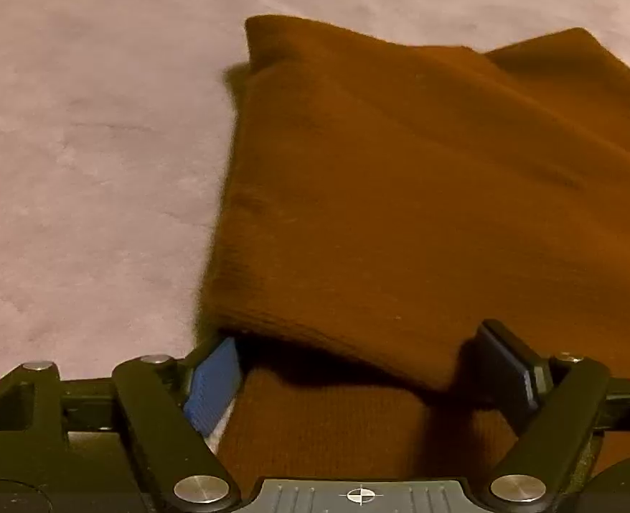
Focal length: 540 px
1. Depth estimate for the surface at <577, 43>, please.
27.3 centimeters
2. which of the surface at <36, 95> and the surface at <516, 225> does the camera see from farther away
the surface at <36, 95>
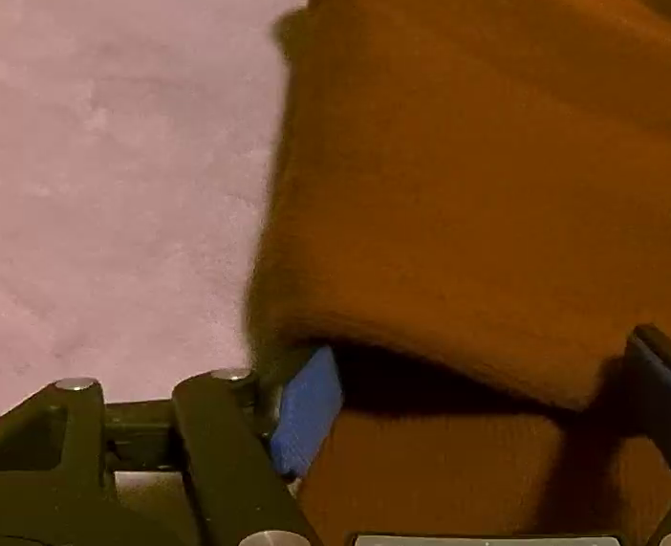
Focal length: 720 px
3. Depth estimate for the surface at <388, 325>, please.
14.1 centimeters
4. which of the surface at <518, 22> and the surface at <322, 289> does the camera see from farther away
the surface at <518, 22>
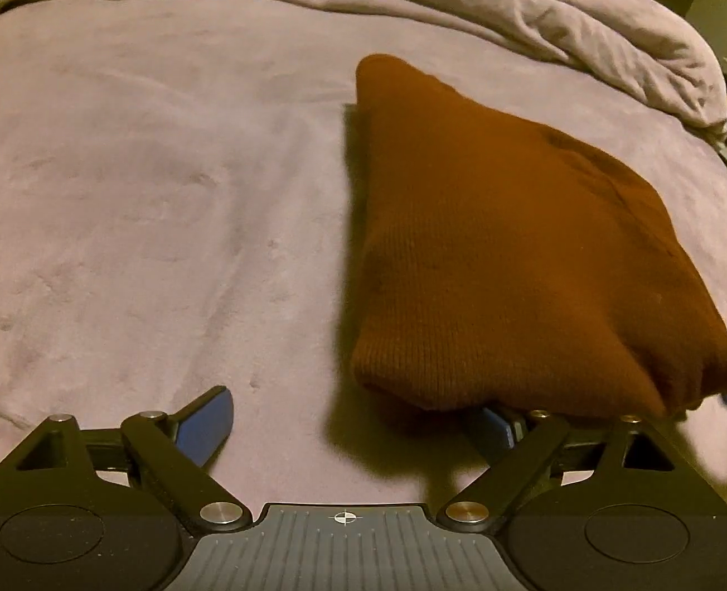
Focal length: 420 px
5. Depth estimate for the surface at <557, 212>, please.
19.9 centimeters
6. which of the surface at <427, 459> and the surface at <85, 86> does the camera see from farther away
the surface at <85, 86>
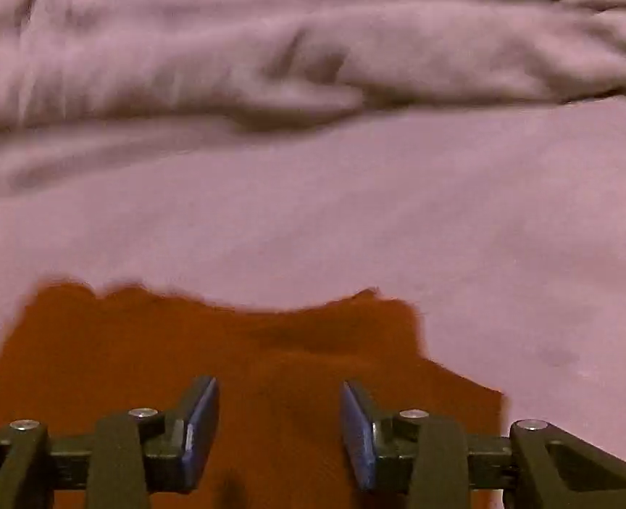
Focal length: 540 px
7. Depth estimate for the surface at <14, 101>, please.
50.3 centimeters
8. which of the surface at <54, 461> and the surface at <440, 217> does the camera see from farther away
the surface at <440, 217>
